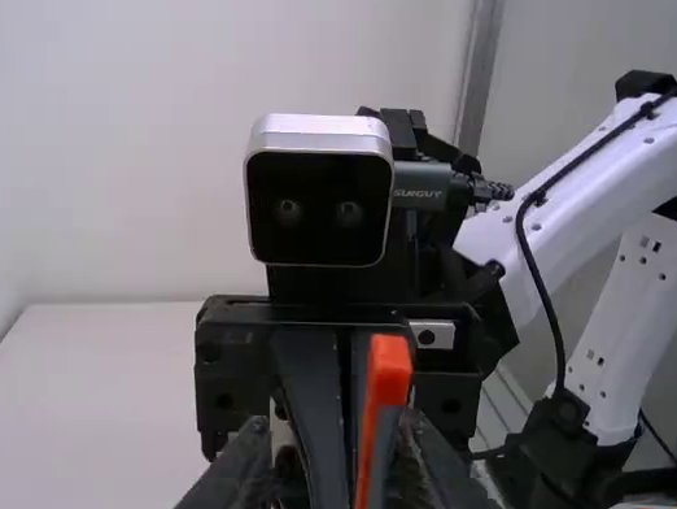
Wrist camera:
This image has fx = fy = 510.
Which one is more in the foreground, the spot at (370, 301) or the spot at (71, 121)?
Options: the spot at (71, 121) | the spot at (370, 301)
the spot at (370, 301)
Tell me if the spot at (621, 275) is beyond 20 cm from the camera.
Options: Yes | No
Yes
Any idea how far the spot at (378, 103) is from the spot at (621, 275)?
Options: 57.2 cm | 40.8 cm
57.2 cm
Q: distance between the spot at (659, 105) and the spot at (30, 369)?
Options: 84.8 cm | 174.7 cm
84.8 cm
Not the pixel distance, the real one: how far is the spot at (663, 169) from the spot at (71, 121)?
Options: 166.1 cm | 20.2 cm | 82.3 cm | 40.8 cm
82.3 cm
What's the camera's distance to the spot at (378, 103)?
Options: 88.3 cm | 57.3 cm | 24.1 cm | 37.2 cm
88.3 cm
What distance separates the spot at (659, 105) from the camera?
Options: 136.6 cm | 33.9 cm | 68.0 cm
33.9 cm
